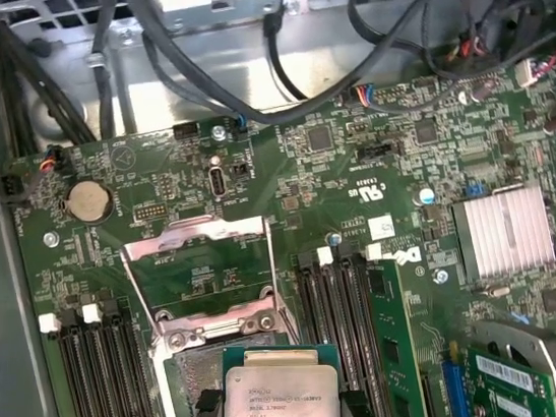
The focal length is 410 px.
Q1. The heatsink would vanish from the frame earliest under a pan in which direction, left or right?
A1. left

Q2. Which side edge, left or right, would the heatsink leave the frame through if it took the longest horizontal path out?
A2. left

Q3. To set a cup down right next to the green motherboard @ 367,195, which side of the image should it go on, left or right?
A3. right

